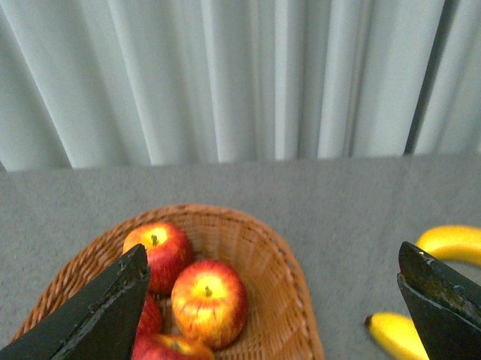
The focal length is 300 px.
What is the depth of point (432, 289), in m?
0.082
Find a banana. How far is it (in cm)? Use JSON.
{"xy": [386, 331], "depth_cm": 26.3}
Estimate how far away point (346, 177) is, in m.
0.516
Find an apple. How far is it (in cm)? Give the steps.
Location: (209, 294)
Edge pixels: (193, 339), (227, 265)
Apparent size = √((227 - 193)² + (339 - 265)²) = 81 px
True size ≈ 6.5 cm
Depth = focal length · true size / apparent size = 300 · 6.5 / 81 = 24.1 cm
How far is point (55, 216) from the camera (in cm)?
47.3
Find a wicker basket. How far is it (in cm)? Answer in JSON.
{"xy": [279, 330], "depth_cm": 25.9}
